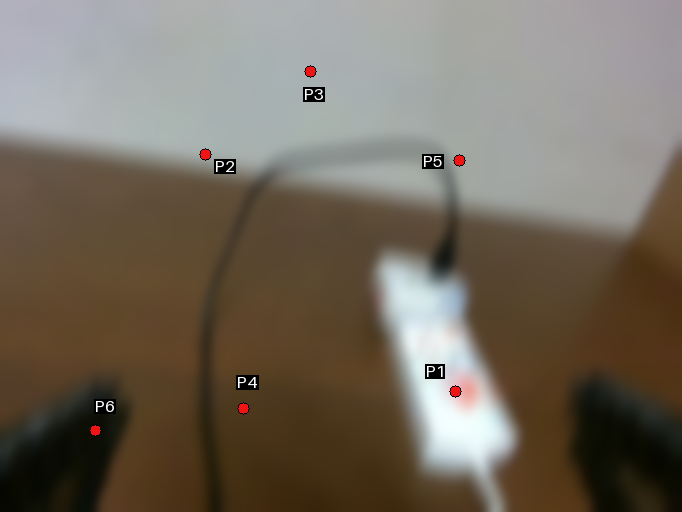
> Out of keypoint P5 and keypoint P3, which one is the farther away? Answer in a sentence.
Between keypoint P3 and keypoint P5, the one that lies farther from the camera is keypoint P5.
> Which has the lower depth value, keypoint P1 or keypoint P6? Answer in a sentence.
Weighing keypoint P1 against keypoint P6 for camera distance, the nearer is keypoint P6.
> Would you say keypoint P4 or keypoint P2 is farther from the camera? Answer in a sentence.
Between keypoint P4 and keypoint P2, the more distant from the lens is keypoint P2.
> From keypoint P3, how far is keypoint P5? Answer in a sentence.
Measured in 3D, the distance from keypoint P3 to keypoint P5 is 23.2 cm.
